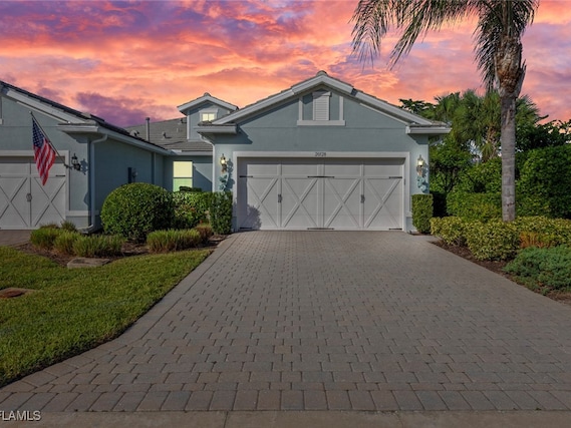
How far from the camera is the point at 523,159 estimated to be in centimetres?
1369

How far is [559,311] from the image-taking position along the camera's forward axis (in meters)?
5.80

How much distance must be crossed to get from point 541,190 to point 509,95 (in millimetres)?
4228

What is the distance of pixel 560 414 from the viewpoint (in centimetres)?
319

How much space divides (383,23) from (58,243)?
30.8 ft

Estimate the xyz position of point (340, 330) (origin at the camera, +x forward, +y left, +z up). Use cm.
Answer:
(509, -66, -139)

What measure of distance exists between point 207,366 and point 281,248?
749 cm

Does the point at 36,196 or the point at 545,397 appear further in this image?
the point at 36,196

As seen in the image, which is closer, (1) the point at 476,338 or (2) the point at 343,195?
(1) the point at 476,338

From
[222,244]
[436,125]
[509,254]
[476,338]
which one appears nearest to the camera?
[476,338]

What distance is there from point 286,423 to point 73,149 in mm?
14400

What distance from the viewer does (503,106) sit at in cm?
1055

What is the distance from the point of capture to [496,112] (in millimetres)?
21081

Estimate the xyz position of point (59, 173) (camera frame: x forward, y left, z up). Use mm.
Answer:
(15065, 7883, 1403)

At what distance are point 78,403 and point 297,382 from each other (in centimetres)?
177

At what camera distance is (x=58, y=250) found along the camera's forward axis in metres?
10.5

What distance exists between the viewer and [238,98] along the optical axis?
22861 mm

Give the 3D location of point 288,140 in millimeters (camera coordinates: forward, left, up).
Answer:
(14961, -109, 2567)

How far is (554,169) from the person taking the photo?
12.9 m

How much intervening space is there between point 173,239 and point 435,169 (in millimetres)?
13016

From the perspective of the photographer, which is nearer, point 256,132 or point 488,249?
point 488,249

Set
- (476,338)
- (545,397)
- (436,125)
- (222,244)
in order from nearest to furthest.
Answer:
(545,397) < (476,338) < (222,244) < (436,125)

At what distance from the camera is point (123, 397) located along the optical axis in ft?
11.5
